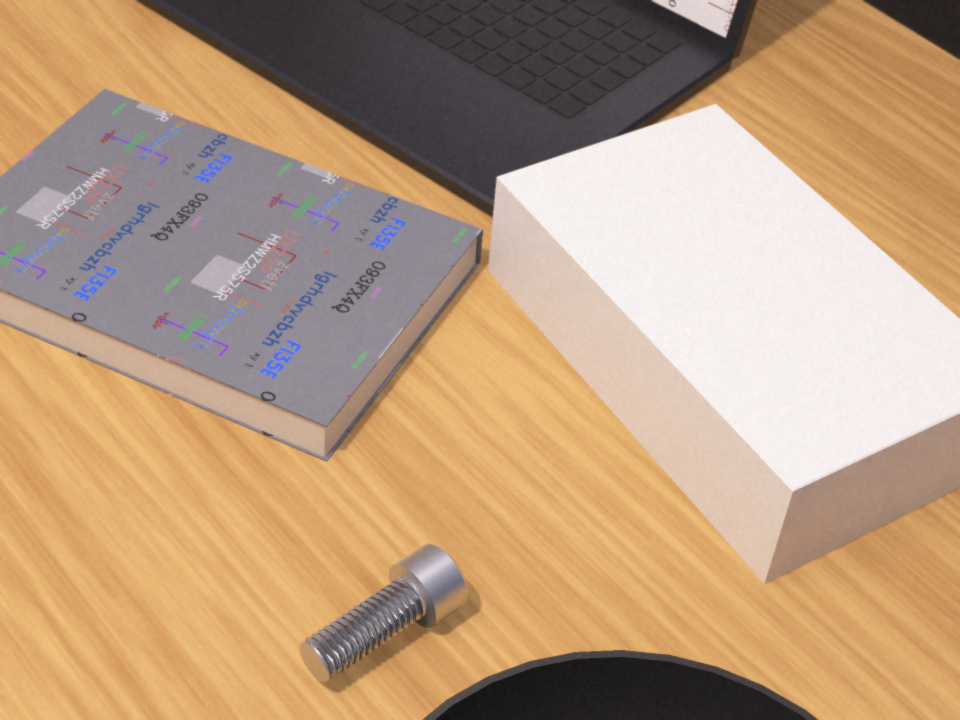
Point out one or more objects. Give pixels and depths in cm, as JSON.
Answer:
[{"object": "book", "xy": [222, 269], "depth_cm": 81.0}]

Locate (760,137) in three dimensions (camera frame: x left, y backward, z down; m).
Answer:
(-0.166, -0.959, -0.131)

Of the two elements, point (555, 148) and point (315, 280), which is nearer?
point (315, 280)

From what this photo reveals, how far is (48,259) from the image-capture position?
0.806m

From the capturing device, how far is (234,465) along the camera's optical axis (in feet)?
2.466

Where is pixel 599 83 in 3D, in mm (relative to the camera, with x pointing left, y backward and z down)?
(-71, -965, -164)

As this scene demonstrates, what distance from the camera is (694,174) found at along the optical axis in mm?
824

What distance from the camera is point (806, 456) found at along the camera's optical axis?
0.691 metres

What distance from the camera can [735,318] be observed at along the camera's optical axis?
0.750 metres

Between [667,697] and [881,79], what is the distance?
539 mm

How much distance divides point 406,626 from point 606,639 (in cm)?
8.7

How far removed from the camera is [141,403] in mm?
775

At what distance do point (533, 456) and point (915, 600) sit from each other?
7.28 inches

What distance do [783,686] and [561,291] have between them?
0.727 ft

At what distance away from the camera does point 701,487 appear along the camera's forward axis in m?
0.741

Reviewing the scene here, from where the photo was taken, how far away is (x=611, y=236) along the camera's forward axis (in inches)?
30.92

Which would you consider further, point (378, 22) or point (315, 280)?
point (378, 22)

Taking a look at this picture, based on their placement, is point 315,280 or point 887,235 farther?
point 887,235
